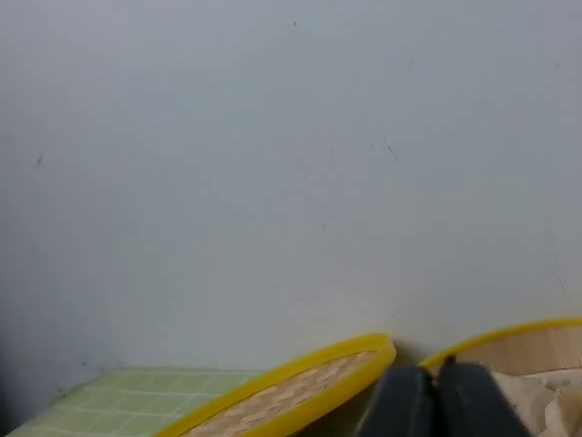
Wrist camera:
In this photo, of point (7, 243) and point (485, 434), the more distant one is point (7, 243).
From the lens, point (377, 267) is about 84.8 cm away.
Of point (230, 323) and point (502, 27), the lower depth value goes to point (502, 27).
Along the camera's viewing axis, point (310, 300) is 92.0 cm out.
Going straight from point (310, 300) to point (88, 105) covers 31.3 cm.
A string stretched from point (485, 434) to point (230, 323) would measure 92.0 cm.
